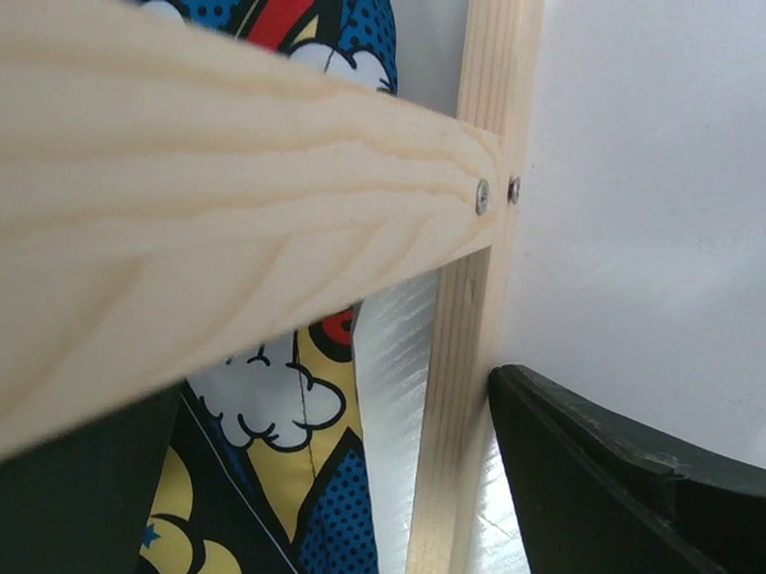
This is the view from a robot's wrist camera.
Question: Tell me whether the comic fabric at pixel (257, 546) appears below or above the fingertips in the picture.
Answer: below

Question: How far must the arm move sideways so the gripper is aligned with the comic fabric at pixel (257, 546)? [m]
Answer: left 0.021

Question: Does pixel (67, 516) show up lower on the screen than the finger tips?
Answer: yes

